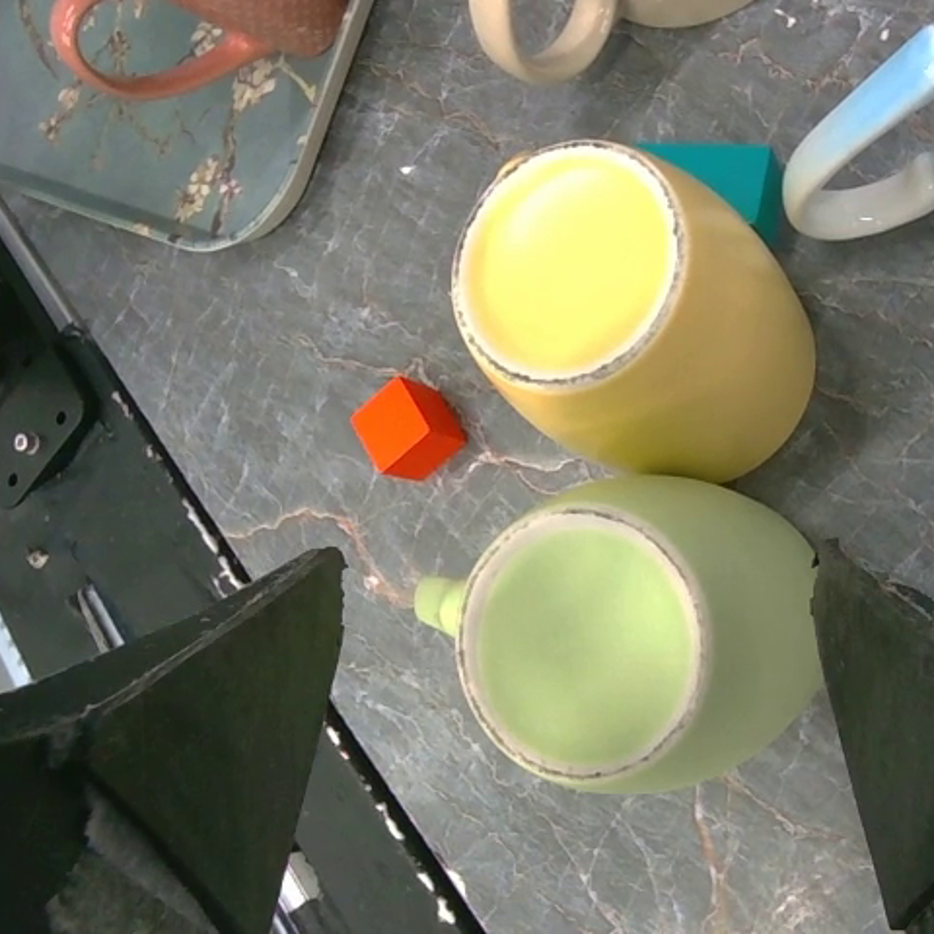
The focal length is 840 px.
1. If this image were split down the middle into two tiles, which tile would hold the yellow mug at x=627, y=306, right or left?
right
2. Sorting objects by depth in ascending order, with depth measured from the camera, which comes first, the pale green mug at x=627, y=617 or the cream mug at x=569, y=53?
the pale green mug
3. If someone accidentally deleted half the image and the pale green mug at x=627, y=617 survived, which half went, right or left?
left
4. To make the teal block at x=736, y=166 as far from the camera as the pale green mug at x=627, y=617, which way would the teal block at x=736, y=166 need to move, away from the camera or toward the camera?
toward the camera
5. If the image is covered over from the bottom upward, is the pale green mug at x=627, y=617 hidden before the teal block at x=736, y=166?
yes
